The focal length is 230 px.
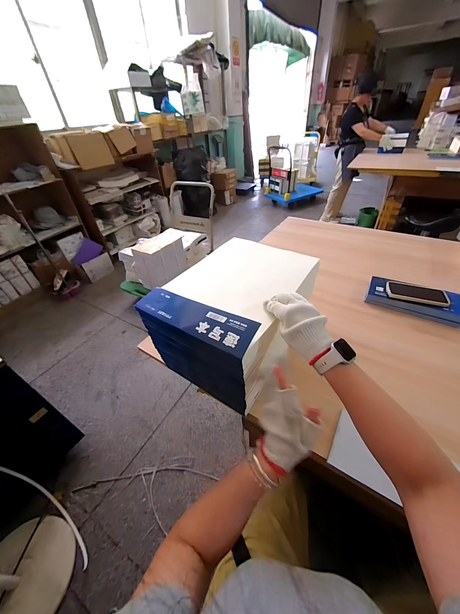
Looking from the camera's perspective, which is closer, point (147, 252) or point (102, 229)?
point (147, 252)

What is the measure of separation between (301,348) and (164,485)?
1.101 m

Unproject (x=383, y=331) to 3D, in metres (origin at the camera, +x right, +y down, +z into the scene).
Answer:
(0.493, 0.078, 0.750)

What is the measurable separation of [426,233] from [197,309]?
2183 mm

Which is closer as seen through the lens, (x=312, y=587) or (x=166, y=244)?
(x=312, y=587)

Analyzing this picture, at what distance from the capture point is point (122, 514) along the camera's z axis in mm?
1012

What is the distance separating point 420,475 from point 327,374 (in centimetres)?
14.7

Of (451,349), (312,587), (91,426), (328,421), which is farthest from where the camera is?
(91,426)

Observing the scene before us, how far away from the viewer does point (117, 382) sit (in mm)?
1465

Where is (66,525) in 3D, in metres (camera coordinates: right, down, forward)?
(-0.673, 0.901, 0.968)

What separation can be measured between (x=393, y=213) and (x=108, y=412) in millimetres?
2853

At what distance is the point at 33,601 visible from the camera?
0.825 m

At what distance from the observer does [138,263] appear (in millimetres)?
1776

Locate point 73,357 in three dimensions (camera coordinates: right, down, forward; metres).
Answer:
(-1.099, 0.352, 1.641)

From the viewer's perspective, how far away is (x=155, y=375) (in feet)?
4.935

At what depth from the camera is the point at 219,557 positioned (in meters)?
0.320

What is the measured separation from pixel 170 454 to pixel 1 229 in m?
1.959

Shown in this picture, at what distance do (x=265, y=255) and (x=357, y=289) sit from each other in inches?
18.29

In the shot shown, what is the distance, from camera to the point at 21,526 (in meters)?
0.960

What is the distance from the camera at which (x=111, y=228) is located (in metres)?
2.466

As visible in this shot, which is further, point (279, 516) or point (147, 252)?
point (147, 252)

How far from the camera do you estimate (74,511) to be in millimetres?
1011

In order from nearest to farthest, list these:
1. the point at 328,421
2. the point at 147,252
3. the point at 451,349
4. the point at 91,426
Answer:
the point at 328,421 → the point at 451,349 → the point at 91,426 → the point at 147,252
